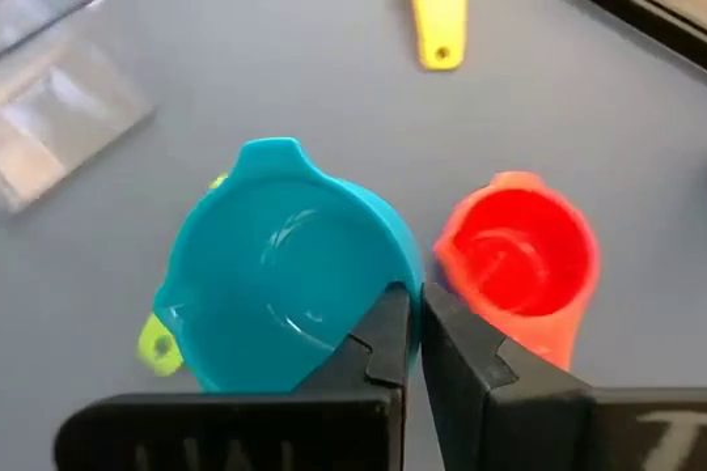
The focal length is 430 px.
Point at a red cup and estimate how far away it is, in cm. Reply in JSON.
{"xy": [517, 253], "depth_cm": 23.4}
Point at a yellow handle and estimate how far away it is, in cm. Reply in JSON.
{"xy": [439, 37], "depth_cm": 31.9}
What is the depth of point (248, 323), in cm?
13.5
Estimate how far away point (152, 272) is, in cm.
26.9
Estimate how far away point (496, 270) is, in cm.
23.2
